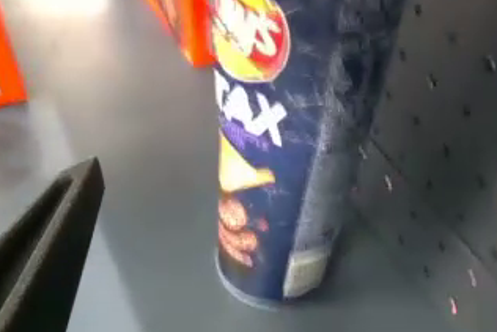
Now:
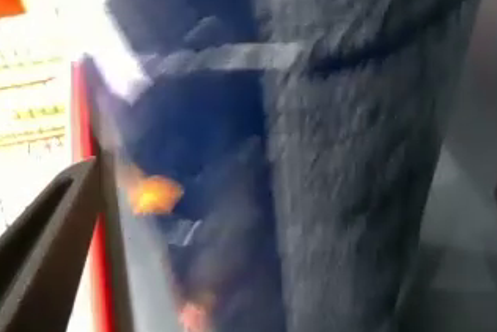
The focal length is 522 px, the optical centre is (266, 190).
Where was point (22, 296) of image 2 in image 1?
on the gripper
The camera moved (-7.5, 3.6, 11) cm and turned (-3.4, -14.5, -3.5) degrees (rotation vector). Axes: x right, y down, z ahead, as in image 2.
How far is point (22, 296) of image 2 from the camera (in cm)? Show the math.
Match in image 1: it moves with the camera, so can't triangulate
Depth: about 8.2 cm
